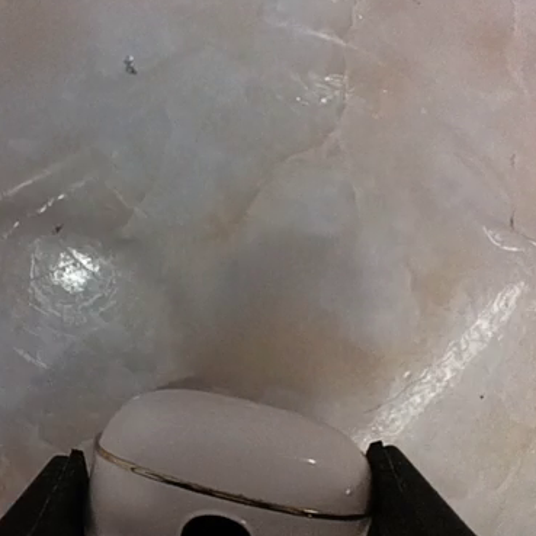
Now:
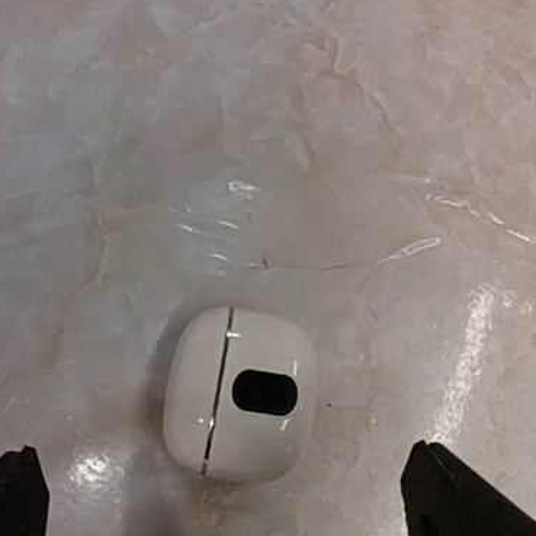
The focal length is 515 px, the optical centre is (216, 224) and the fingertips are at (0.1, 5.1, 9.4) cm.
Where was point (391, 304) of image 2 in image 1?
out of view
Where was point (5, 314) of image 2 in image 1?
[176, 144]
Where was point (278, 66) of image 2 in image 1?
out of view
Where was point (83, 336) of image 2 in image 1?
[278, 219]
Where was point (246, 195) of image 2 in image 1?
[515, 131]
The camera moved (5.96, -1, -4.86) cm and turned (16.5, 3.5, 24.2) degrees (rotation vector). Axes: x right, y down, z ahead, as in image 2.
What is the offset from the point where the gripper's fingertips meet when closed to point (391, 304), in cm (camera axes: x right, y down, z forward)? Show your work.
In image 1: out of view, so can't triangulate
Depth ≈ 17.7 cm
Right of the camera ≈ 6.3 cm
Down from the camera ≈ 2.9 cm
From the fingertips = (right, down, depth) − fingertips = (6.3, 2.9, 17.7) − (0.1, 5.1, 9.4) = (6.2, -2.2, 8.3) cm
Would closing now pinch that exact spot? no
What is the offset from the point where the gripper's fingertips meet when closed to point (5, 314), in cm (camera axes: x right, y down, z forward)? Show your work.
In image 1: (176, 144)
Lens distortion: too large to triangulate
Depth ≈ 17.3 cm
Right of the camera ≈ -7.6 cm
Down from the camera ≈ 3.2 cm
From the fingertips = (right, down, depth) − fingertips = (-7.6, 3.2, 17.3) − (0.1, 5.1, 9.4) = (-7.7, -1.9, 7.9) cm
Would closing now pinch that exact spot? no
